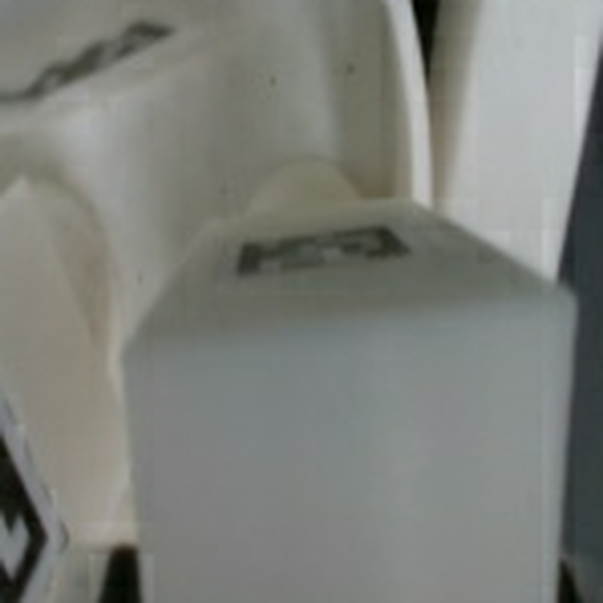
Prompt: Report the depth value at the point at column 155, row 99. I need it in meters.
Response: That's 0.131 meters.

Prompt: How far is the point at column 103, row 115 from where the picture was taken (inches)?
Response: Approximately 5.2 inches.

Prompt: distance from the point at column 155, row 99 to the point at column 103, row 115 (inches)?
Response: Straight line: 0.4 inches.

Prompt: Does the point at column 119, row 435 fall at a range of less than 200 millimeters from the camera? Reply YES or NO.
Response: YES

